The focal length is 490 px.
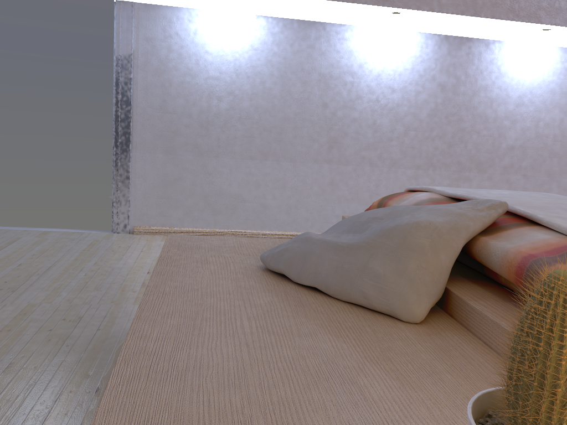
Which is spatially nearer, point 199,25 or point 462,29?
point 199,25

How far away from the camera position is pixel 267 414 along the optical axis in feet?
2.07

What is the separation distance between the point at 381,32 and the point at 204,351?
260 centimetres

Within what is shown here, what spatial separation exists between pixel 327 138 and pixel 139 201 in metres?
1.19

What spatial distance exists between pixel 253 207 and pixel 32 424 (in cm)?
203

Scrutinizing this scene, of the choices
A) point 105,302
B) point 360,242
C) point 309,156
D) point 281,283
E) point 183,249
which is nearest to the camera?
point 360,242

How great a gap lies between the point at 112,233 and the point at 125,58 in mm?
1003

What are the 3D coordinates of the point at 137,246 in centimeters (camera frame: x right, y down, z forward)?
(-79, 18, 264)

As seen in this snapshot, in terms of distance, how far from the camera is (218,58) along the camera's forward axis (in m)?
2.83

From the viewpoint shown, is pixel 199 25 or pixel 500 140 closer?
pixel 199 25

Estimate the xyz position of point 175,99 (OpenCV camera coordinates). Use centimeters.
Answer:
(-62, -65, 283)

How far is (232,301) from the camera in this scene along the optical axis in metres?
1.03

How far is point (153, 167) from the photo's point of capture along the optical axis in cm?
288

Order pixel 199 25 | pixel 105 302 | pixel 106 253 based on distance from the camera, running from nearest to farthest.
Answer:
pixel 105 302
pixel 106 253
pixel 199 25

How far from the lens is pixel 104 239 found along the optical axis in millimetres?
2745

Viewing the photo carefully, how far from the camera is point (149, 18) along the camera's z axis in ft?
8.97

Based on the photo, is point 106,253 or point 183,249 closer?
point 183,249

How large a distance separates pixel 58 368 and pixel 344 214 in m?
2.07

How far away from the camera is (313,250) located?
1.17 meters

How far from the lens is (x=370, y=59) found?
2.95m

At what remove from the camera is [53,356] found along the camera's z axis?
1.38m

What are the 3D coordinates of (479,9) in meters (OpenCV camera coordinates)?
(1.10, -1.15, 2.77)

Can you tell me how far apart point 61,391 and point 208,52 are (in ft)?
6.91
